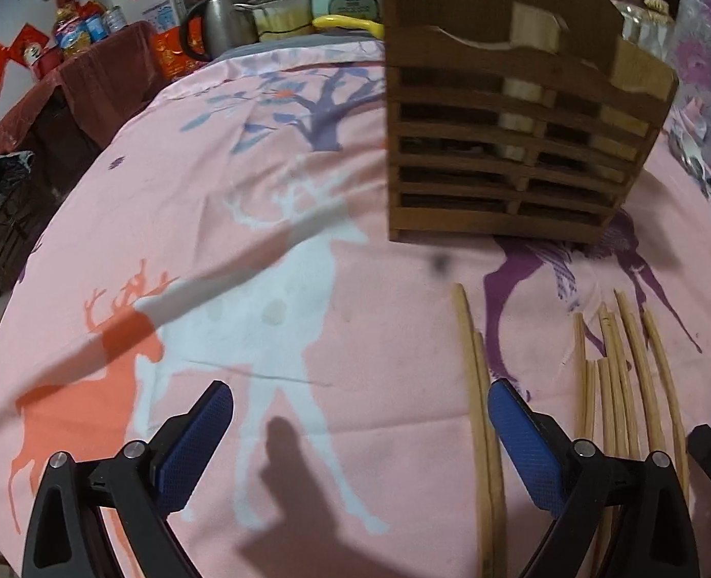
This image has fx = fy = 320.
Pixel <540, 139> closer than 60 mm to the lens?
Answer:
No.
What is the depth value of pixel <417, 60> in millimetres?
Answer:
95
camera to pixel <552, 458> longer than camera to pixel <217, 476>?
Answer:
No.
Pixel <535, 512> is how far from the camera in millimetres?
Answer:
95
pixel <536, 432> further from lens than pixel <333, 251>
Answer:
No.
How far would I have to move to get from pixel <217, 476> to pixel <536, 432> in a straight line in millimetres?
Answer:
129
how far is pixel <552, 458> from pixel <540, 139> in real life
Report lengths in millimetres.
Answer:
129
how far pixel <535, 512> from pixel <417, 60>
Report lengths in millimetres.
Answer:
193
